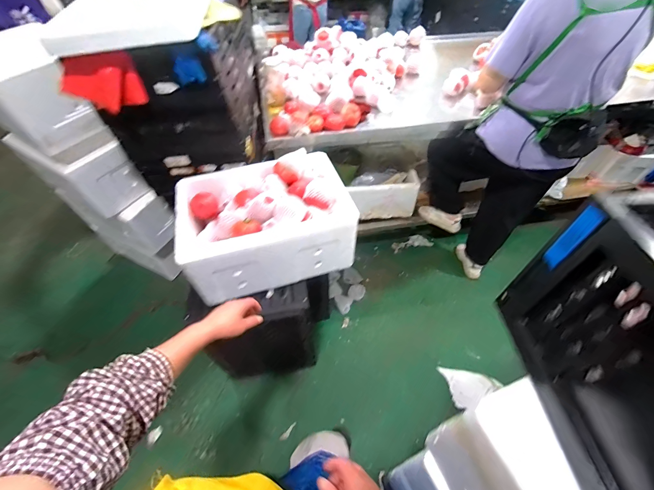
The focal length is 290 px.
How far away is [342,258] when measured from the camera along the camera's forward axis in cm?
95.4

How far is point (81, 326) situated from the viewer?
1679mm

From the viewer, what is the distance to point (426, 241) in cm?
182.3

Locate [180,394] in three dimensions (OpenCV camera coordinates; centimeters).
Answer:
(-64.9, 66.5, 128.7)

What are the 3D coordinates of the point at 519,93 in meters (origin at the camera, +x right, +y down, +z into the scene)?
(0.669, -0.528, 1.007)

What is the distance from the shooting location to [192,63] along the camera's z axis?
0.765m

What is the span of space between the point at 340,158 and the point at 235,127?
0.743 metres

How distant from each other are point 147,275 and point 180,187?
3.906 ft

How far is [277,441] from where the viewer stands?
117.1 centimetres

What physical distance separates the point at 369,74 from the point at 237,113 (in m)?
0.754

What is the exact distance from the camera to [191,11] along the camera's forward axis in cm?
87.3

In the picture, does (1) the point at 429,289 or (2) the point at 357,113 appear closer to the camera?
(2) the point at 357,113

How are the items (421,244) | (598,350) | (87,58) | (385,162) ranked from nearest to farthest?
(598,350) → (87,58) → (385,162) → (421,244)

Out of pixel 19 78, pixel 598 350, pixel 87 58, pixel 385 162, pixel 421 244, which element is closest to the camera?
pixel 598 350

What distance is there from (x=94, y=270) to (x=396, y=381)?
188.2cm

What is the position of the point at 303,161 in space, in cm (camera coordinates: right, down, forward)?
(-7.7, -28.2, 97.2)

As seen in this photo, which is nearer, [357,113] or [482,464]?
[482,464]

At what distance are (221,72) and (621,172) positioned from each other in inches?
85.44

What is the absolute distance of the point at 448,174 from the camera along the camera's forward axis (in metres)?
1.534

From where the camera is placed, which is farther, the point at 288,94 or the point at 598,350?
the point at 288,94

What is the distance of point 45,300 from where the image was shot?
67.21 inches

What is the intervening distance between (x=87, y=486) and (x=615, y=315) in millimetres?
536

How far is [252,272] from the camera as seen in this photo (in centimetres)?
87.4
